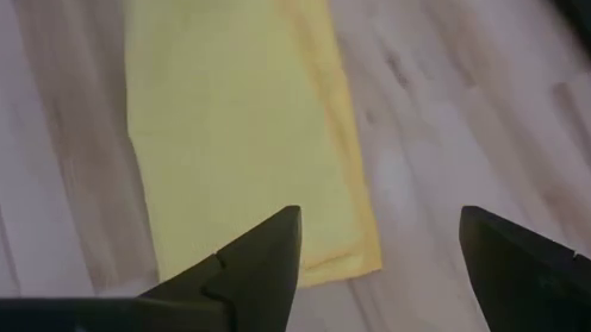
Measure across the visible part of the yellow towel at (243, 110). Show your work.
Real size ≈ 15.6 cm
Edge pixels: (130, 133), (347, 90)
Apparent size = √((347 - 130)² + (133 - 90)²) = 221 px
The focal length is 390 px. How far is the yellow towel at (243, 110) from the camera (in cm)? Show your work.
Distance = focal length × real size / apparent size = 390 × 15.6 / 221 = 27.5 cm
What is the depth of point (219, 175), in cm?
26.4
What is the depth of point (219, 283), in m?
0.063
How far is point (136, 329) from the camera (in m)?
0.037
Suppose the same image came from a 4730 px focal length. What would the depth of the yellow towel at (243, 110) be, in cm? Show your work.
Distance = focal length × real size / apparent size = 4730 × 15.6 / 221 = 333.9 cm
